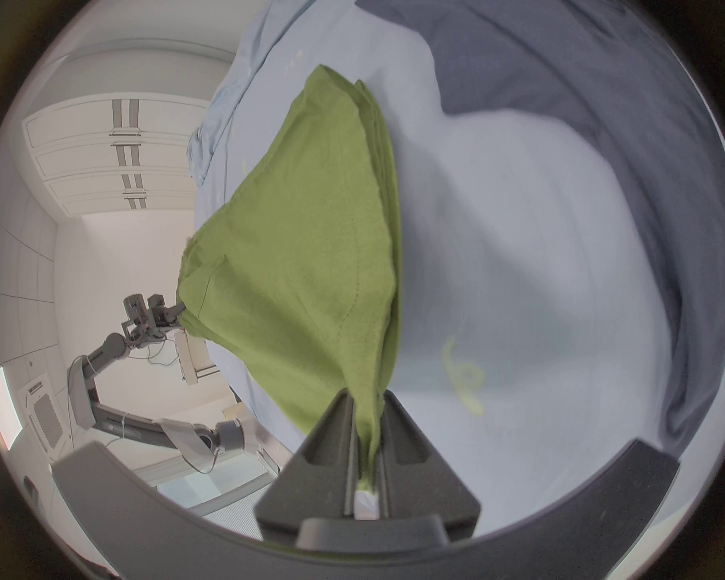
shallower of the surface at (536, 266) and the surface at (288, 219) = The surface at (536, 266)
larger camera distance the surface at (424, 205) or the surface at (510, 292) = The surface at (424, 205)
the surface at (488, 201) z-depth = 3.3 inches
